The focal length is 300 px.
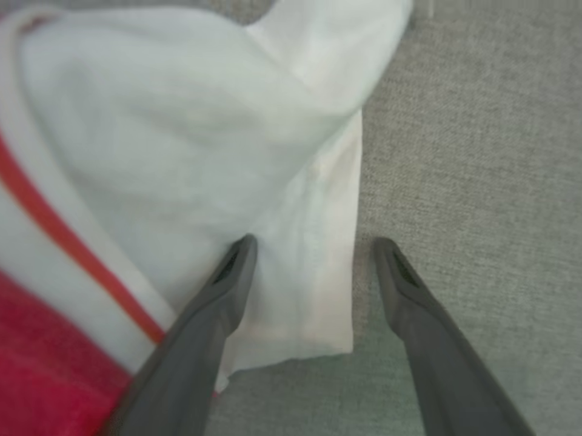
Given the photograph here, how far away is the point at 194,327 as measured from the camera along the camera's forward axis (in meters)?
0.069

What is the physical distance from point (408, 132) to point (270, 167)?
0.045m

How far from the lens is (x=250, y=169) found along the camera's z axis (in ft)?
0.289

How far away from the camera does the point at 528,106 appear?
0.303ft

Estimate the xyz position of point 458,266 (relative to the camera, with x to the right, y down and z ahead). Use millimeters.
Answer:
(55, 16, 96)

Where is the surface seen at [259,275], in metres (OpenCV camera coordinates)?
(-0.010, 0.019, 0.097)

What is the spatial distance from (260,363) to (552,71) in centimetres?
13.8

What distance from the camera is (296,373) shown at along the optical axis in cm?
10.0

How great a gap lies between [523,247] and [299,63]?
0.309 ft

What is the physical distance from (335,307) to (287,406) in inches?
1.52

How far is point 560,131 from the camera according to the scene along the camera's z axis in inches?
3.66

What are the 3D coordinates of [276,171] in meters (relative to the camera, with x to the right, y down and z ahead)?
(-0.004, -0.014, 0.089)

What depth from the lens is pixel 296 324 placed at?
0.097 meters

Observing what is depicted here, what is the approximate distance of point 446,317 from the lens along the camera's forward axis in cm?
7.4

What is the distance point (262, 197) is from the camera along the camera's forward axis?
0.092 meters

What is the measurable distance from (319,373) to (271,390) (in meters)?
0.017

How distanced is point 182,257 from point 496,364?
0.367 ft

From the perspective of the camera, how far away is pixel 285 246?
9.5cm
